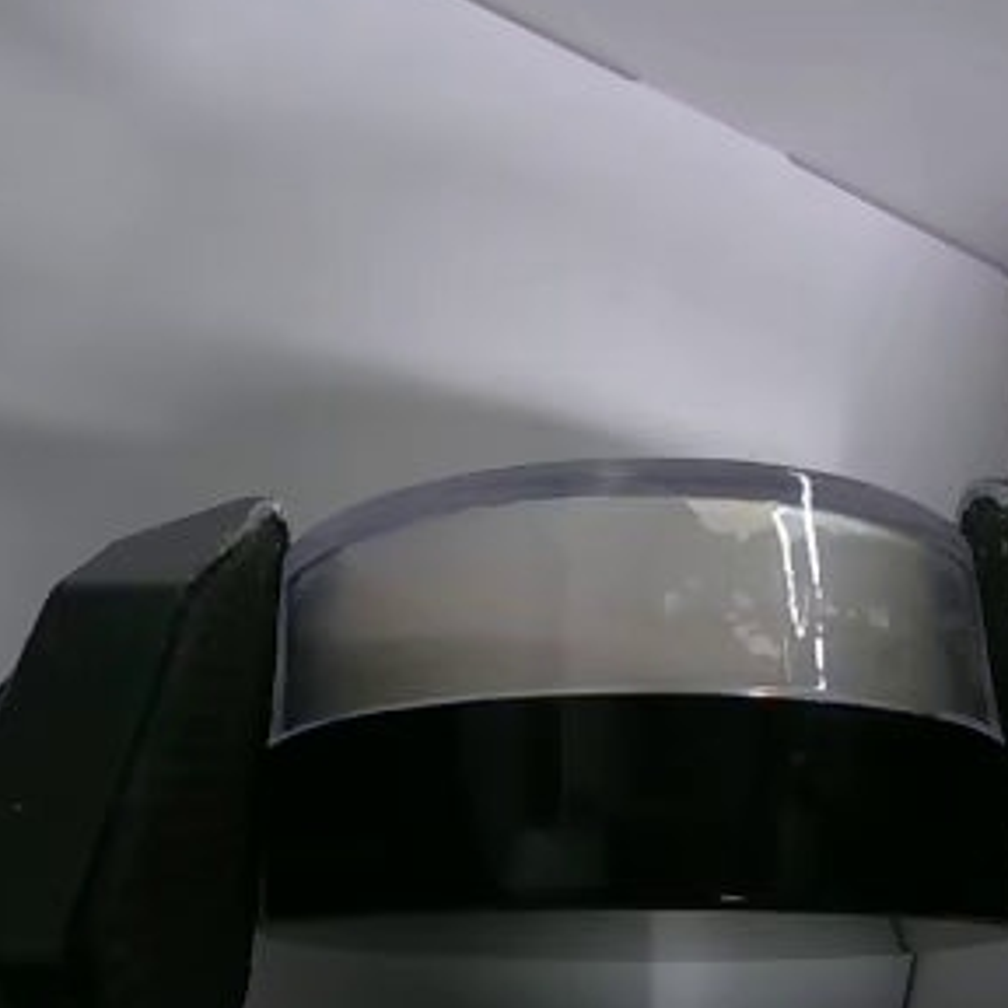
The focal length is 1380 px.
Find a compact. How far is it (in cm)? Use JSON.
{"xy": [635, 694], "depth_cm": 7.4}
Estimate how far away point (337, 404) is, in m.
0.143
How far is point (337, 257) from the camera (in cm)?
14.9
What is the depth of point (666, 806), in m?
0.072
